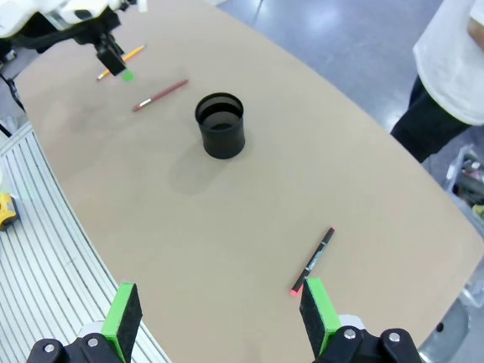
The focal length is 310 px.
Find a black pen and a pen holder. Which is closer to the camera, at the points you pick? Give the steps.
Black pen: at (328, 234), depth ~ 49.6 cm
Pen holder: at (220, 111), depth ~ 55.1 cm
Compare the depths: 49.6 < 55.1
Answer: black pen
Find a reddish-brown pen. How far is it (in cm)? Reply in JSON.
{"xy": [179, 85], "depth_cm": 65.3}
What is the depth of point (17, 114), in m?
1.91
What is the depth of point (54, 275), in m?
0.67
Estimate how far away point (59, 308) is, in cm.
63.9
